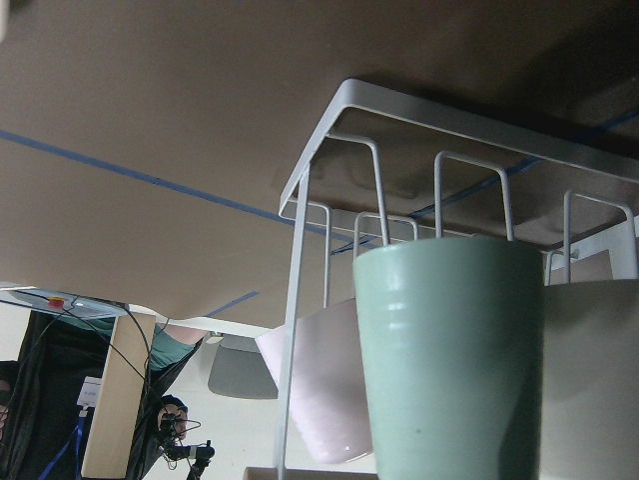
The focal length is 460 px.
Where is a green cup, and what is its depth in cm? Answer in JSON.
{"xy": [451, 307], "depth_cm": 15.5}
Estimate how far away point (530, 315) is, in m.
0.161
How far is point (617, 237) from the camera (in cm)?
31.5
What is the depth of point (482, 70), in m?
0.196
